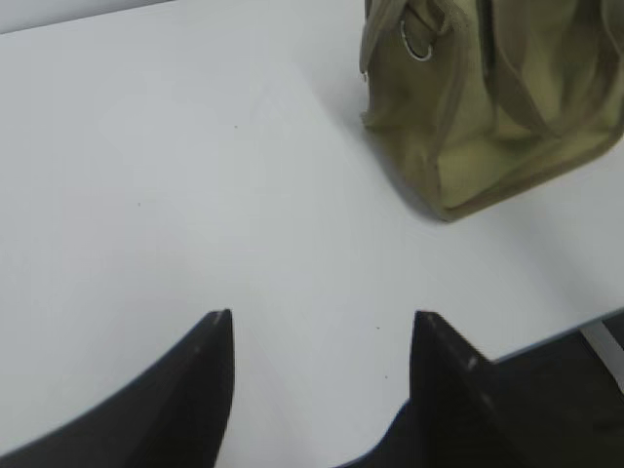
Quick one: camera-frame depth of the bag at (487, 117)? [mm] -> 377 mm.
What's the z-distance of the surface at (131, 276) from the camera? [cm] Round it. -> 41 cm.
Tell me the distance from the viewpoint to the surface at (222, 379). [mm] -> 108 mm.
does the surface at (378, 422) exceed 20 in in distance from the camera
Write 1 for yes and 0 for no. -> 0
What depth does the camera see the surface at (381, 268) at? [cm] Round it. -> 40 cm.
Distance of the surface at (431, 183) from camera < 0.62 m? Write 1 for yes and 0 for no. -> 1
